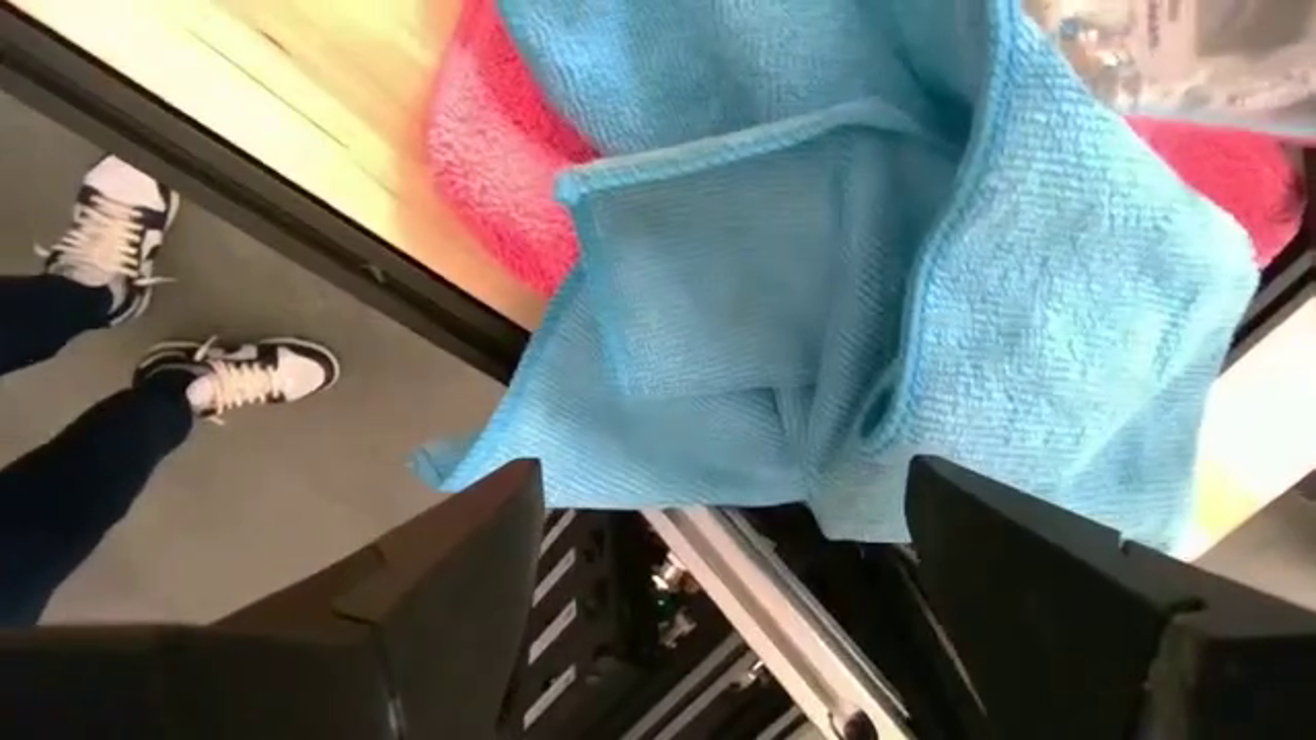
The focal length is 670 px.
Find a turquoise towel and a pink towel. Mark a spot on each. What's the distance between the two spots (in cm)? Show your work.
Turquoise towel: at (823, 268), depth ≈ 18.1 cm
Pink towel: at (484, 144), depth ≈ 19.7 cm
Offset in the image plane ≈ 10.4 cm
Depth offset = 19.7 - 18.1 = 1.6 cm
Distance = sqrt(offset in the image plane^2 + depth offset^2) = sqrt(10.4^2 + 1.6^2) = 10.5 cm
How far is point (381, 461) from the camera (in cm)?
119.4
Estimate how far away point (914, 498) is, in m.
0.10
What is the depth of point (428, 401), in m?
1.16
